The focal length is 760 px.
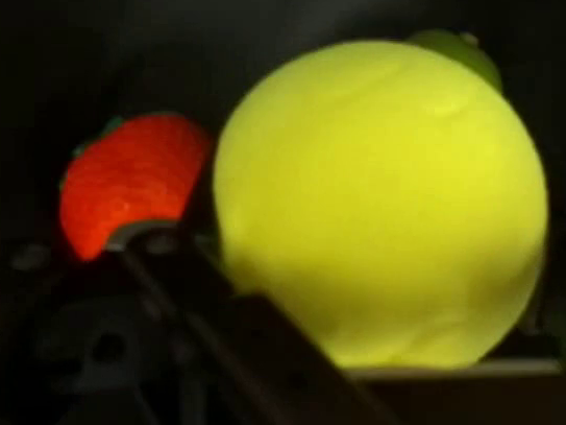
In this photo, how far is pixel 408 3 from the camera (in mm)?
238

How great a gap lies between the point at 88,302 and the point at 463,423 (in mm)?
54

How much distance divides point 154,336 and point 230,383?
0.031 m

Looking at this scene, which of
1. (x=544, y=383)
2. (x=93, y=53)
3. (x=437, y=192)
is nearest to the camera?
(x=544, y=383)

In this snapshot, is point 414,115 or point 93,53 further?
point 93,53

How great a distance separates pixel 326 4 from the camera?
0.239 metres

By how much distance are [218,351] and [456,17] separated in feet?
0.577

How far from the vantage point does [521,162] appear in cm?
12.8

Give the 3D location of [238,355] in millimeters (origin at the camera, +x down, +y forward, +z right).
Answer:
(16, 88, -5)

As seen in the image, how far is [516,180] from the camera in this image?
0.416 ft

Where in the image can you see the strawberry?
(137, 181)

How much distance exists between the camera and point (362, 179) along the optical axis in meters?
0.124

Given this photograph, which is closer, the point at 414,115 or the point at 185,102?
the point at 414,115

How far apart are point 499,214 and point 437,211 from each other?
0.033ft

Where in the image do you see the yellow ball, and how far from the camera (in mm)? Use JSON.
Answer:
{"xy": [379, 196], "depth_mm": 124}

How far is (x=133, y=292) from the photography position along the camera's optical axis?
11.2 cm

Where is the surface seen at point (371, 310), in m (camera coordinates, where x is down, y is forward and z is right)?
(0.015, 0.121, 0.014)

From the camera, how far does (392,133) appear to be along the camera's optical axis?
12.6 cm

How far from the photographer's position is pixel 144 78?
24.1 centimetres
